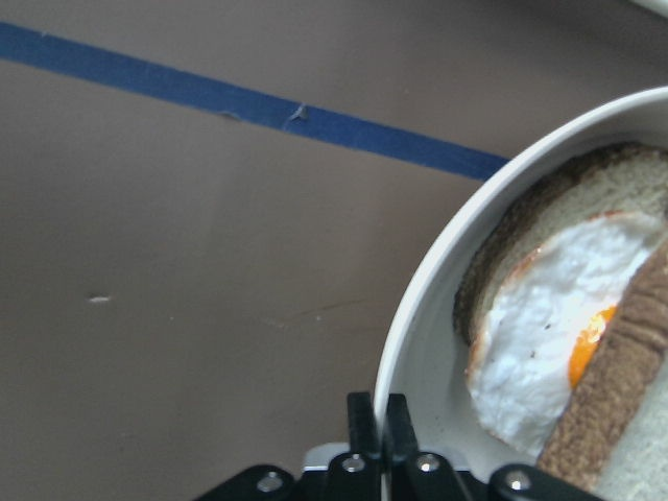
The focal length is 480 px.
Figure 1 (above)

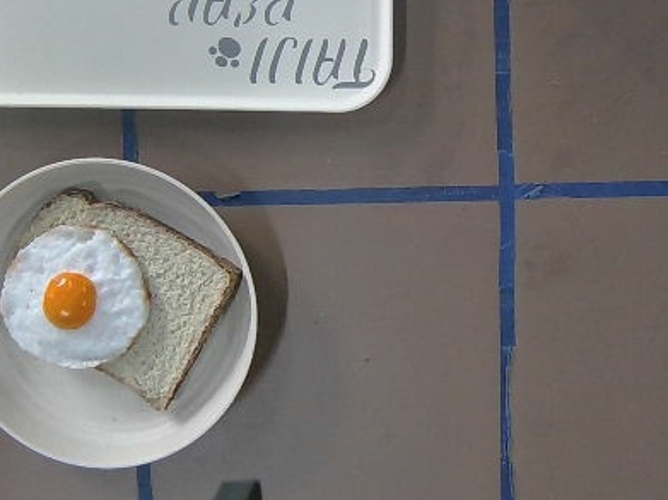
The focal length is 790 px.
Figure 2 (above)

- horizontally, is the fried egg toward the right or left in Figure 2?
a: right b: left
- b
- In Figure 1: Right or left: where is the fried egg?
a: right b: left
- a
